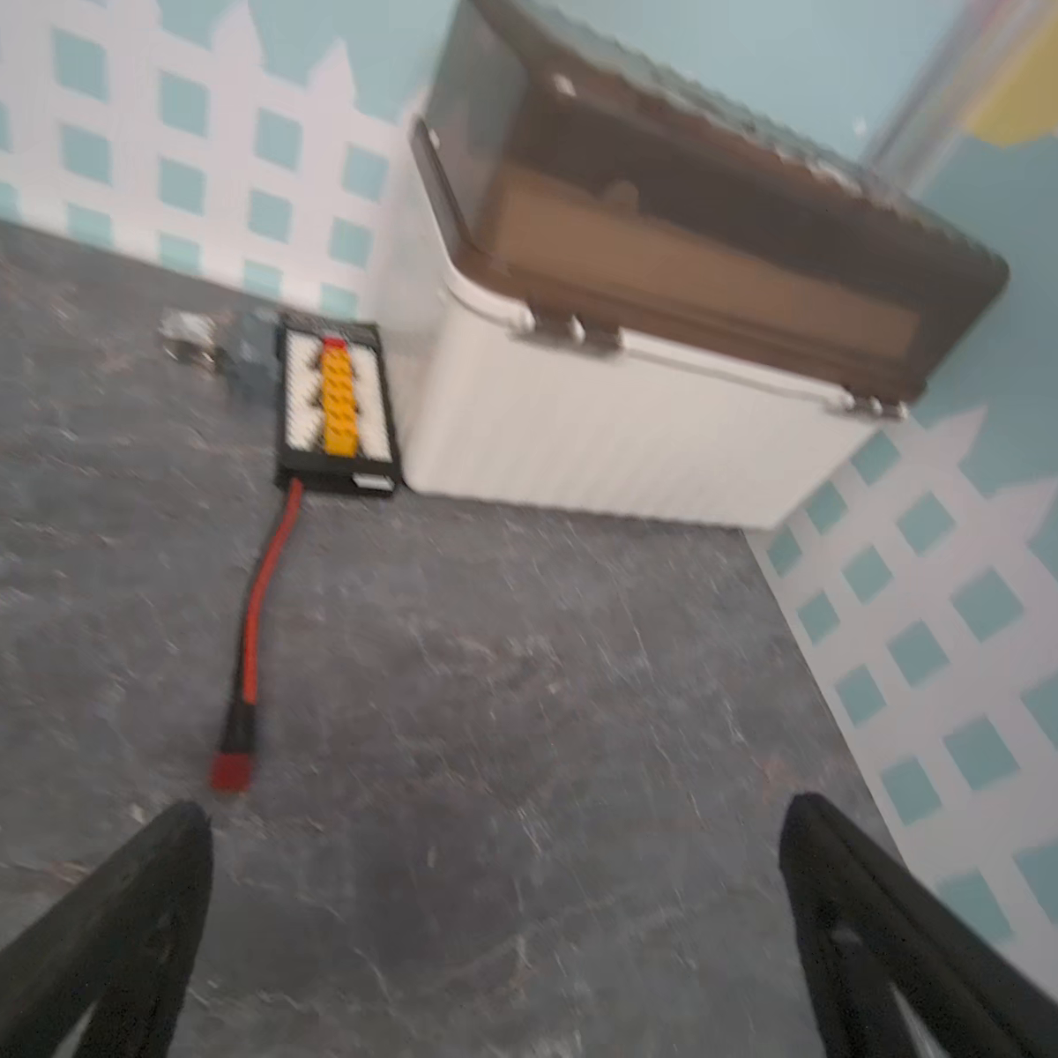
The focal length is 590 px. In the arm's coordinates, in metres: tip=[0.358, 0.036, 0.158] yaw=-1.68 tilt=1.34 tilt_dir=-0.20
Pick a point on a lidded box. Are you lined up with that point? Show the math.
Lidded box: at (618, 432)
Going straight down, the gripper lands at: (334, 1040)
Error right in the picture ≈ 0.100 m
Error up in the picture ≈ 0.249 m
Picture right, in the arm's axes = (cos(yaw), sin(yaw)) = (cos(-1.68), sin(-1.68)) = (-0.109, -0.994)
Picture up, in the arm's axes = (-sin(yaw), cos(yaw)) = (0.994, -0.109)
Move = error right · picture right + error up · picture up = 0.100 · (-0.109, -0.994) + 0.249 · (0.994, -0.109) = (0.237, -0.127) m
Target = tip + move = (0.358, 0.036) + (0.237, -0.127) = (0.595, -0.091) m
Distance to move = √(0.237² + (-0.127)²) = 0.269 m
Lined up (within 0.02 m)? 0.269 ≥ 0.02, so no
